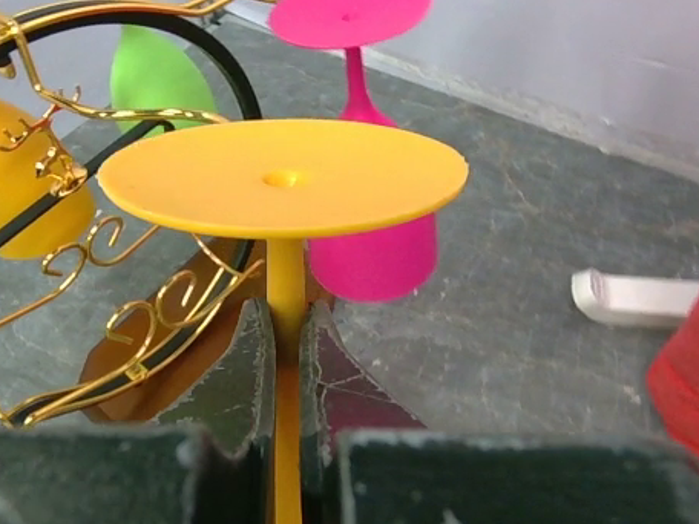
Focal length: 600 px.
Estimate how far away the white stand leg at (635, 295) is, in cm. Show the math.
True size ≈ 3.5 cm
Endpoints: (632, 326), (638, 277)
Size in the image = √((638 − 632)² + (326 − 277)²) = 49 px
Depth = focal length × true size / size in the image = 600 × 3.5 / 49 = 42.9 cm
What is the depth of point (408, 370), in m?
0.438
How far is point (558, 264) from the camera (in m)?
0.471
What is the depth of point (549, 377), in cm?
41.4
